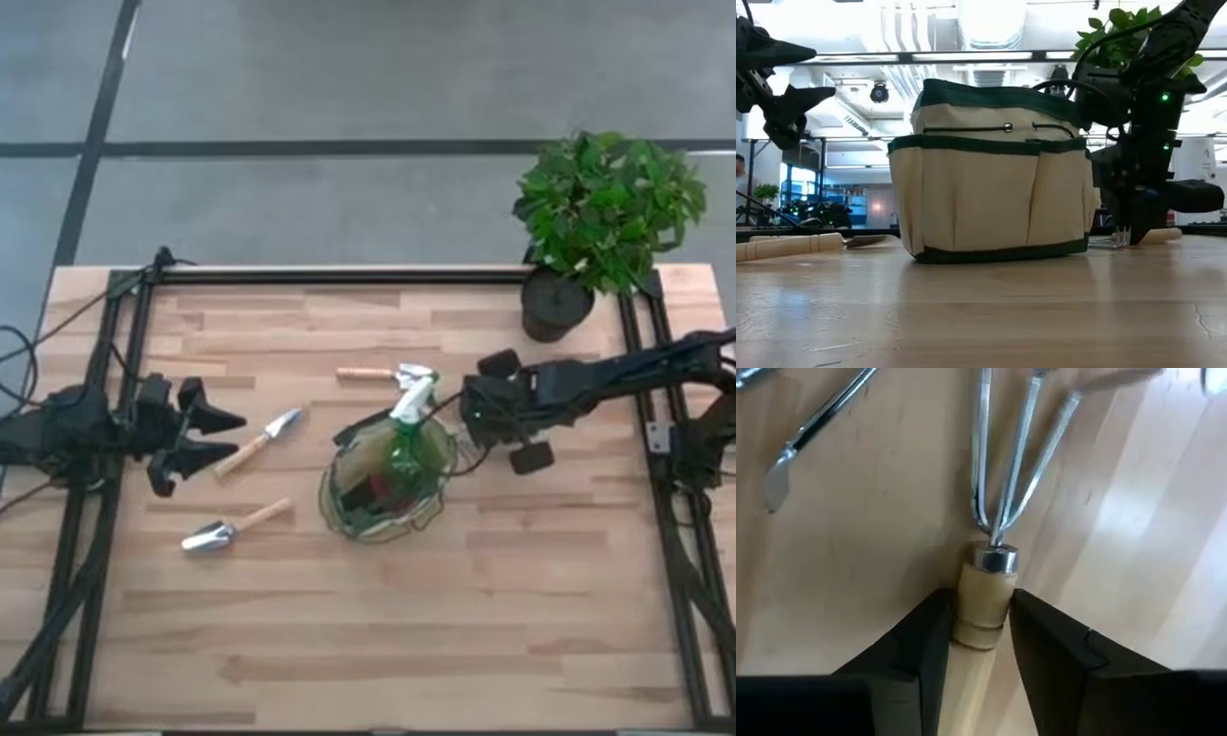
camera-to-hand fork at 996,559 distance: 90mm.
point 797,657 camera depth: 89mm.
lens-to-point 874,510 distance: 84mm.
